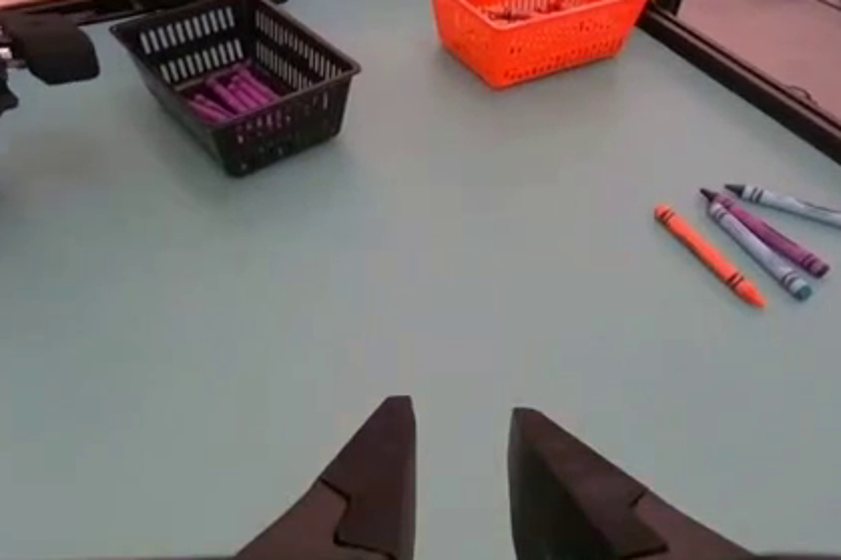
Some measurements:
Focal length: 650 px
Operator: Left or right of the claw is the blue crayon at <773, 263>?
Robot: From what I can see, right.
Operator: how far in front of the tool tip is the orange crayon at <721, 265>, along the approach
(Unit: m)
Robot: 0.263m from the fingertips.
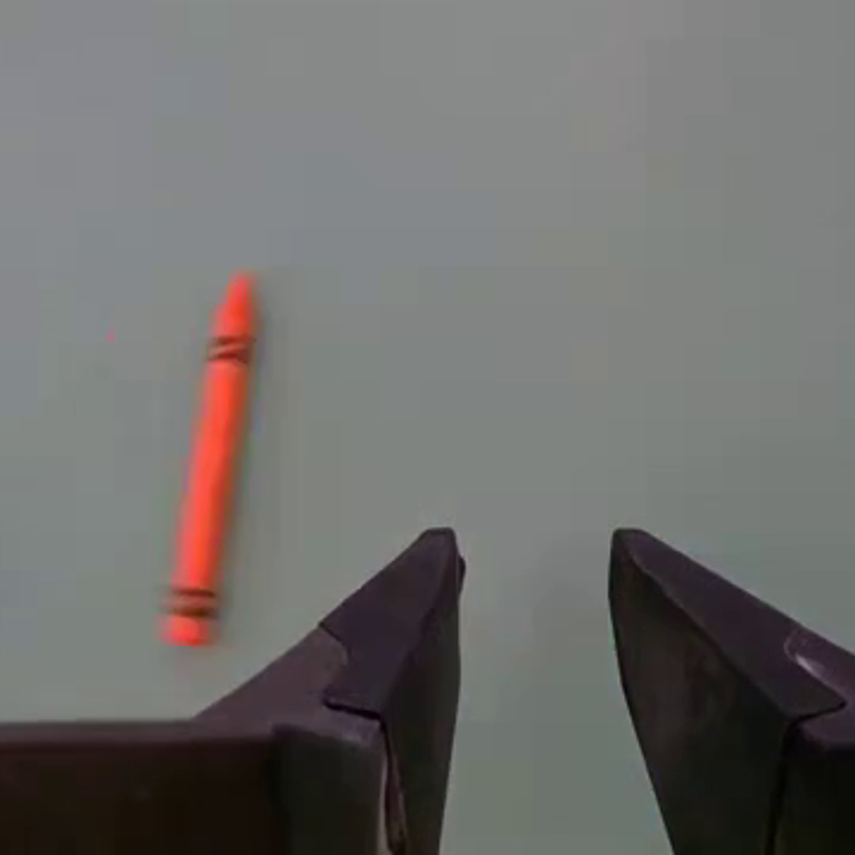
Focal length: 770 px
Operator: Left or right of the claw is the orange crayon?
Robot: From what I can see, left.
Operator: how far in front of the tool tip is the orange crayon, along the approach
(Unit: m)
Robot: 0.079m from the fingertips.
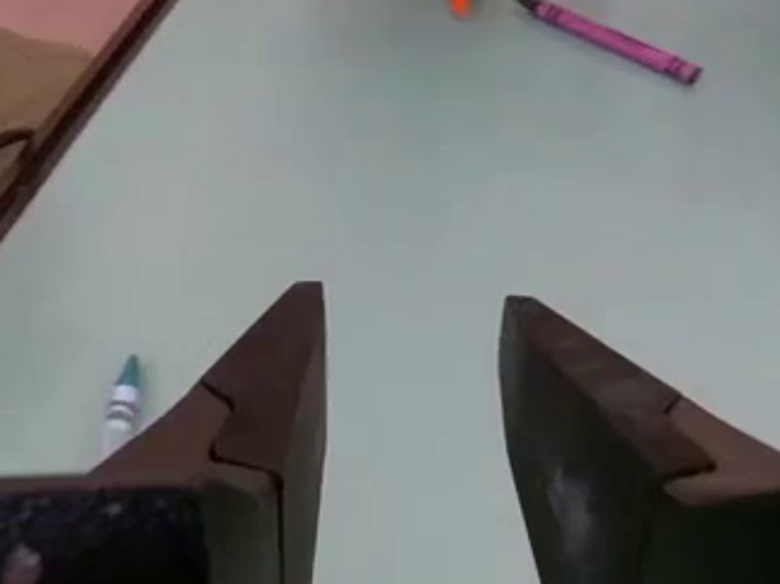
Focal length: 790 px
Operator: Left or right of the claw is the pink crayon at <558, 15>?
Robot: From what I can see, right.
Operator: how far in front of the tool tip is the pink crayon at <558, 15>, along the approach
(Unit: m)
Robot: 0.284m from the fingertips.
